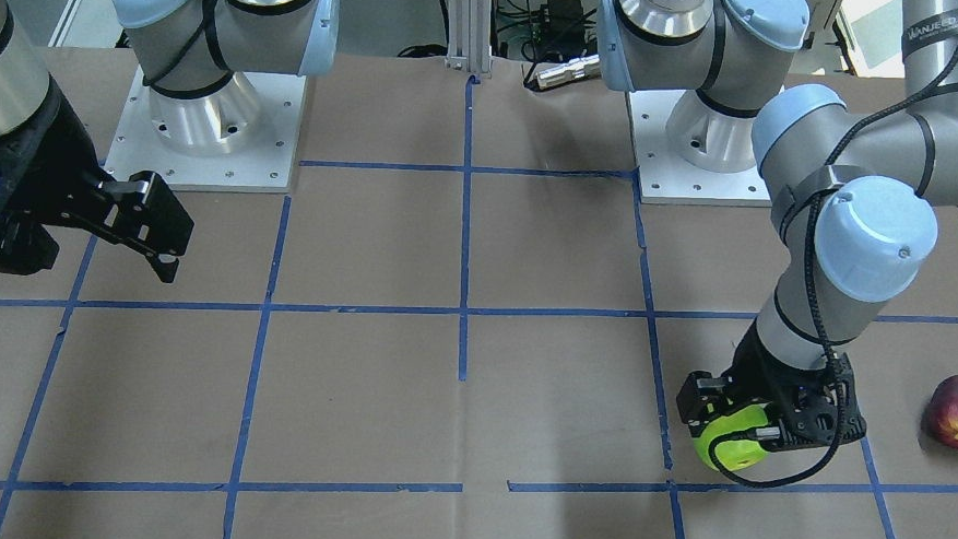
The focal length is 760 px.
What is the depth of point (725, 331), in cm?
97.3
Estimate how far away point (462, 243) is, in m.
1.03
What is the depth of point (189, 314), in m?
0.95
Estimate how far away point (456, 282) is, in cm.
99.1
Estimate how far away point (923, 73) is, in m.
0.60
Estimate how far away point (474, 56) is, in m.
1.17
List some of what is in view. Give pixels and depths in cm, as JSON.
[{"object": "aluminium frame post", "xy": [468, 7], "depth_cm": 109.9}, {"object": "silver metal cylinder", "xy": [566, 71], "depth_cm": 117.7}]
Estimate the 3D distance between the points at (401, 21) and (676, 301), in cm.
171.1
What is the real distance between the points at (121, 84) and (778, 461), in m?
1.07
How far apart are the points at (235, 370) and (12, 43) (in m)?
0.55
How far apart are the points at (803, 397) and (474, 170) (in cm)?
63.1
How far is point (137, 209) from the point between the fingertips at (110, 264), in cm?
11.6
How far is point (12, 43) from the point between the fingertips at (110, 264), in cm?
21.0
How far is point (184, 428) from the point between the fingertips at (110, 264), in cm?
33.4
